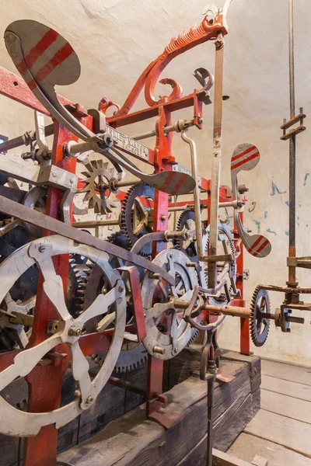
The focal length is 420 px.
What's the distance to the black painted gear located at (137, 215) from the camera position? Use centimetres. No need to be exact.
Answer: Its depth is about 152 cm.
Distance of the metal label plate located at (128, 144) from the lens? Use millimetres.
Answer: It's about 1328 mm away.
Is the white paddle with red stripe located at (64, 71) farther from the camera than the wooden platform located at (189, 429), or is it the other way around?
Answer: The wooden platform, I'd say.
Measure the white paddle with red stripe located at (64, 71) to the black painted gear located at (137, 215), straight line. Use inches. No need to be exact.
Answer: It comes to 28 in.
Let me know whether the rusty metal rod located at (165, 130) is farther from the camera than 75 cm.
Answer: Yes.
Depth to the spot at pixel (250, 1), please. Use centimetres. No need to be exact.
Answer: About 192 cm.
